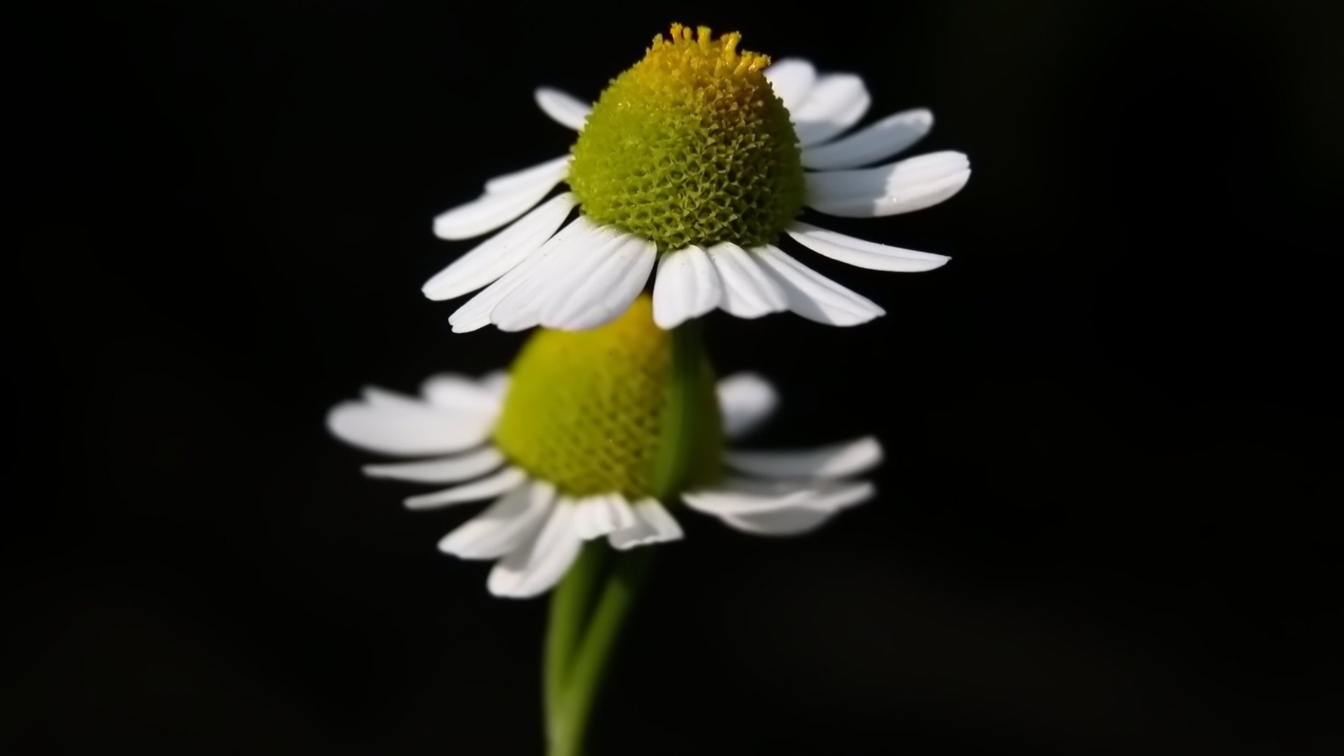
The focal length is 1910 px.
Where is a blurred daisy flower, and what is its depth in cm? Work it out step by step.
Pixel: (597, 449)
Edges: (331, 429), (879, 458)
Size in the image = sqrt((879 - 331)^2 + (458 - 429)^2) = 549 px
True size: about 2.1 cm
Depth = focal length * true size / size in the image = 1910 * 2.1 / 549 = 7.3 cm
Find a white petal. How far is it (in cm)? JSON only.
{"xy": [777, 495], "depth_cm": 7.3}
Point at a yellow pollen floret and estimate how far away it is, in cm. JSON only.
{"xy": [689, 148], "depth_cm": 6.7}
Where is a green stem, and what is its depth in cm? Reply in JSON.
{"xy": [569, 623], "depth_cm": 7.1}
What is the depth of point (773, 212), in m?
0.07
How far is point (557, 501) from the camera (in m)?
0.07
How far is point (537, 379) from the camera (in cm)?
7.7
